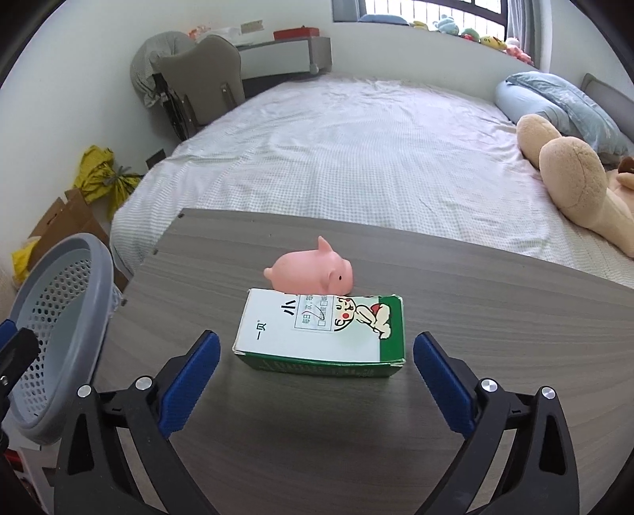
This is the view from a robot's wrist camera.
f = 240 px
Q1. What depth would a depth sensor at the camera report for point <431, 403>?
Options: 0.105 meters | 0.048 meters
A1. 0.105 meters

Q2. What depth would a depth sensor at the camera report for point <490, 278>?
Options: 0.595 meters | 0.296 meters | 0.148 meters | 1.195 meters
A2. 0.148 meters

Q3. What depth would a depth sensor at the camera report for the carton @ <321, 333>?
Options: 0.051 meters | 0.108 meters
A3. 0.108 meters

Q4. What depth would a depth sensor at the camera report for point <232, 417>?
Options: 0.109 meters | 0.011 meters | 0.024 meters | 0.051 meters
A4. 0.109 meters

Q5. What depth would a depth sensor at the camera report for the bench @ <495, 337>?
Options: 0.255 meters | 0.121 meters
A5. 0.121 meters

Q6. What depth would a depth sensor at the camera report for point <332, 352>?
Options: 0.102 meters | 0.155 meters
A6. 0.102 meters

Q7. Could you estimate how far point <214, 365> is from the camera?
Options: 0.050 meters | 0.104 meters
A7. 0.104 meters

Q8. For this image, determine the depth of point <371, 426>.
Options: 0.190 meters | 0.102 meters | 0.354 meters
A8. 0.102 meters

